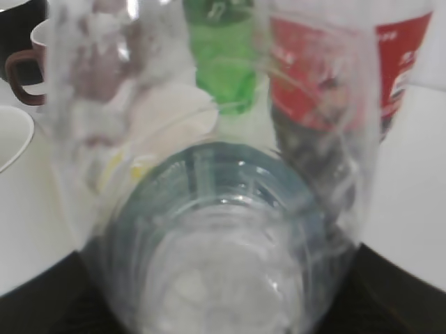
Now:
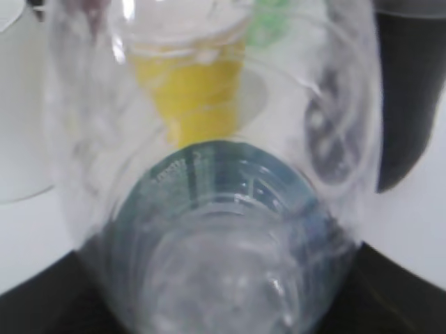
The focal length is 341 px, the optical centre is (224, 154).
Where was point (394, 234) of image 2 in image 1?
hidden
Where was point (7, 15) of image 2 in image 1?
[12, 133]
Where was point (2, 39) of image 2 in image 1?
[15, 167]
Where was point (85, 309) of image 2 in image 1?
on the gripper
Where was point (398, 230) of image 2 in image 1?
hidden
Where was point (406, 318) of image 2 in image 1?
on the gripper
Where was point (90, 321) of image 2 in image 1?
on the gripper
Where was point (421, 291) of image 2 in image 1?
on the gripper
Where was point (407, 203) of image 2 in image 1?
hidden
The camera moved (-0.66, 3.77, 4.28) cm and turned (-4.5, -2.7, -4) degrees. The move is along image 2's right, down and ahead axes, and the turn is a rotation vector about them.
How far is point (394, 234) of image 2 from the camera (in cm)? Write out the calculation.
In image 1: hidden, so can't triangulate
Depth by eye ≈ 14.5 cm
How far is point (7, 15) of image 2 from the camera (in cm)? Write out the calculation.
In image 1: (12, 133)
Lens distortion: small
Corrected for the turn = (12, 133) rotated by (4.5, 2.7, 4) degrees = (35, 93)
Parallax in y = 93 - 15 = 78 px
Pixels from centre = 93 - 154 = -61 px
Depth = (focal length × move down - pixels from centre × move ahead) / parallax = (341 × 3.77 - (-61) × 4.28) / 78 = (1285.57 - (-261.08)) / 78 = 1546.65 / 78 = 19.8 cm
